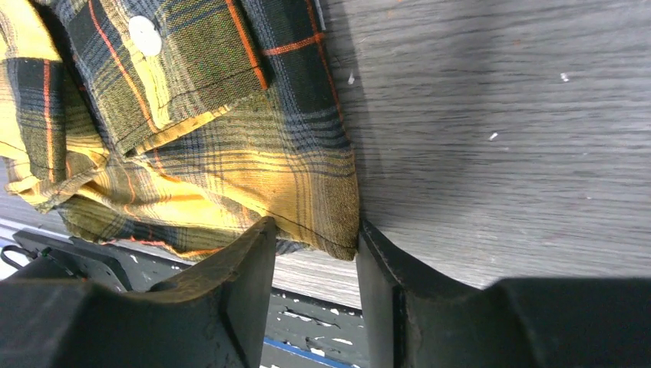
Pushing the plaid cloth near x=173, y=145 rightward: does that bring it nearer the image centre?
yes
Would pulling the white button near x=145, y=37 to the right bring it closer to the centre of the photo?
yes
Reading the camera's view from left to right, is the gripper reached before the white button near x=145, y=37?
no
